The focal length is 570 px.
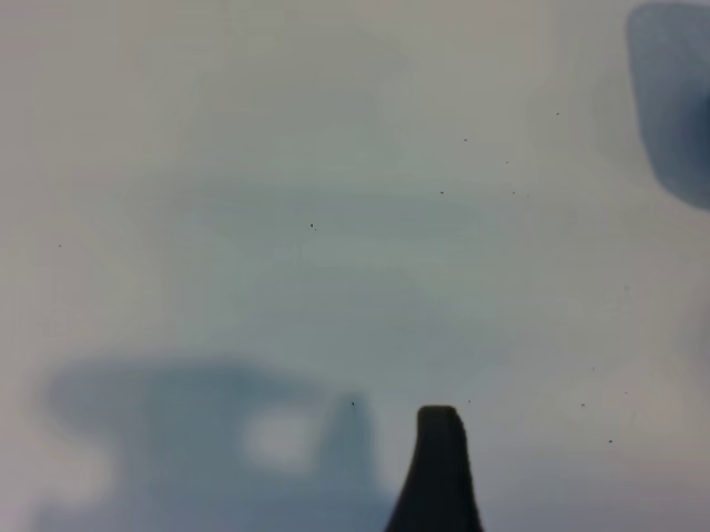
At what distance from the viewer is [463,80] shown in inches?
14.88

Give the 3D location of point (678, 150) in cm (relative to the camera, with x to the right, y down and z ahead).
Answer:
(20.3, -6.5, 37.0)

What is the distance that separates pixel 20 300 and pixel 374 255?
17.3cm

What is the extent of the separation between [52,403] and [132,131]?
0.15m

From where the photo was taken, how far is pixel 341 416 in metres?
0.27

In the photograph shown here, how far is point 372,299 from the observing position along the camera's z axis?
296 millimetres

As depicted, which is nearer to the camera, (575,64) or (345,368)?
(345,368)

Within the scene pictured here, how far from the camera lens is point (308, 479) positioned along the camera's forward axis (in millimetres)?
255

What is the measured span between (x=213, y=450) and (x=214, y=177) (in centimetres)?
14.4

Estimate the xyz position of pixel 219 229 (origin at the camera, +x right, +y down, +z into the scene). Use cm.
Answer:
(-7.5, -1.1, 30.2)

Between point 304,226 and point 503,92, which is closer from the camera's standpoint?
point 304,226

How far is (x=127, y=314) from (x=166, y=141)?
0.340 ft

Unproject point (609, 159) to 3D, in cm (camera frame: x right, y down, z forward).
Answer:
(15.5, -5.8, 36.1)

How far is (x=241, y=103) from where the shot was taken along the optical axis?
1.126ft

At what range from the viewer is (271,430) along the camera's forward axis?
0.26 metres

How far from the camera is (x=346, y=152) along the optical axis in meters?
0.34

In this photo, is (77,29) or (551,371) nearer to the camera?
(551,371)

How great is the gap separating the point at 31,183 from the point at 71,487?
156 mm

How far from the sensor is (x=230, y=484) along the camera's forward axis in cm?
25.1

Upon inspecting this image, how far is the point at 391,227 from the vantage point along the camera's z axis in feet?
1.04

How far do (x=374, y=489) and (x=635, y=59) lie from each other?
34.1 centimetres
